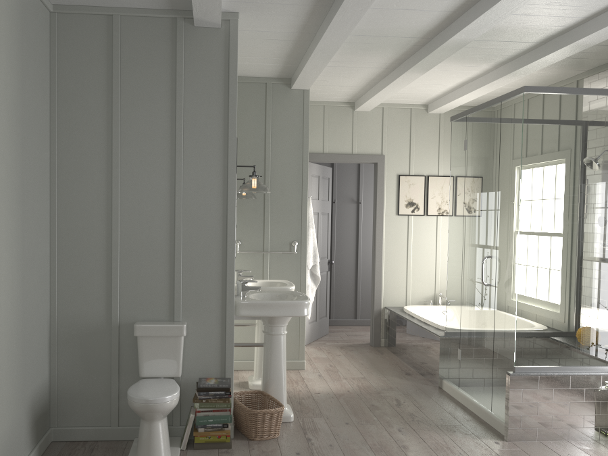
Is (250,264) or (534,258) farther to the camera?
(250,264)

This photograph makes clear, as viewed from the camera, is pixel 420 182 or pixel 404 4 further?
pixel 420 182

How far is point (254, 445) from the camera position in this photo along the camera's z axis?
3.80 m

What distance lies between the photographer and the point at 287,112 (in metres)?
5.69

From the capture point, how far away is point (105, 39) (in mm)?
3738

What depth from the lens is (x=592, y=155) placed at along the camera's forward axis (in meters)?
4.14

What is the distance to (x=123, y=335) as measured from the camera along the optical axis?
379cm

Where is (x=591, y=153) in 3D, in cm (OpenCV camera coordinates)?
(191, -50, 414)

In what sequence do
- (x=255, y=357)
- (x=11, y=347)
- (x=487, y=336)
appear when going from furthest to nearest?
1. (x=255, y=357)
2. (x=487, y=336)
3. (x=11, y=347)

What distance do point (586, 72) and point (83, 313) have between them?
4.61 metres

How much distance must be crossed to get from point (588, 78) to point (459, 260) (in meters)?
2.00

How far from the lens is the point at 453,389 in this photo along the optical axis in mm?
5026

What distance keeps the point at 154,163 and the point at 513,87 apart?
3.89 m

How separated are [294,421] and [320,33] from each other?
273 cm

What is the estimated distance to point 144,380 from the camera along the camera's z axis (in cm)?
368

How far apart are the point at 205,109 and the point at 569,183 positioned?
8.06 ft

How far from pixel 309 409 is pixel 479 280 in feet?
5.36

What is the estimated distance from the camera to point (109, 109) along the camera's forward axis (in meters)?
3.75

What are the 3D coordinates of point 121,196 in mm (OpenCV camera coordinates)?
(-1168, -204, 3771)

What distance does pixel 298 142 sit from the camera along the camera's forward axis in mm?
5713

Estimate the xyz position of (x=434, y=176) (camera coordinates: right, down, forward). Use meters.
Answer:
(1.48, -0.59, 6.96)

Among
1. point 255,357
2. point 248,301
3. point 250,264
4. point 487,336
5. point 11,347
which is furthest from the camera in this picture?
point 250,264

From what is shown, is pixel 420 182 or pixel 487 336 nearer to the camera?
pixel 487 336
